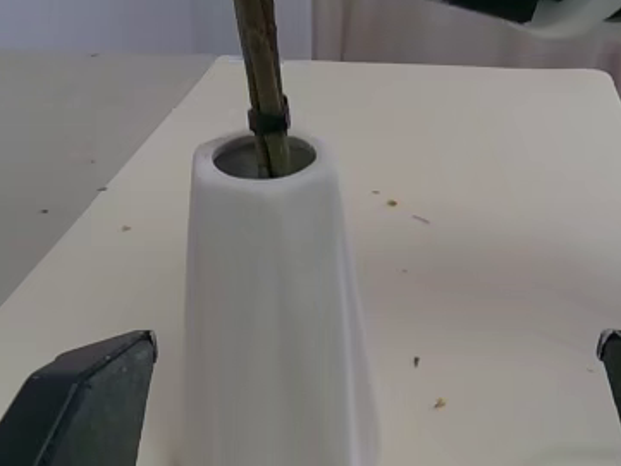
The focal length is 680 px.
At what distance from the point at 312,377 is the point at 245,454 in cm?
3.6

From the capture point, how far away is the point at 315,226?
0.197m

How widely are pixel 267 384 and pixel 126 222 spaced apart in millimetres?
262

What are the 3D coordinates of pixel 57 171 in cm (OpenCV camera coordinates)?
(-19.0, -4.6, 51.2)

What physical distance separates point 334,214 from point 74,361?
0.410 feet

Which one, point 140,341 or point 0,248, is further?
point 0,248

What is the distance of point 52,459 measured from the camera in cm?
6.4

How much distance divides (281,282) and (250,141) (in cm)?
4.2

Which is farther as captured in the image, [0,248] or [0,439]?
[0,248]

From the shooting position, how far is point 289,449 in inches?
8.75

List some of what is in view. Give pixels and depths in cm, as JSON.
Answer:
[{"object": "narrow-necked vase", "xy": [272, 353], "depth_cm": 20.7}]

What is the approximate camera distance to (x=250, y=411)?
214 mm

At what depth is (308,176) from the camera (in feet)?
0.627

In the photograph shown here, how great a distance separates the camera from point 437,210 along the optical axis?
1.464 ft

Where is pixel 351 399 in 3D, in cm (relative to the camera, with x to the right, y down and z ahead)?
(1.4, 5.8, 23.1)

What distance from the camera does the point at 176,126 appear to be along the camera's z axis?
57.8cm

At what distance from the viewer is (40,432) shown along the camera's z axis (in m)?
0.067

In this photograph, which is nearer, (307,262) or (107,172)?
(307,262)
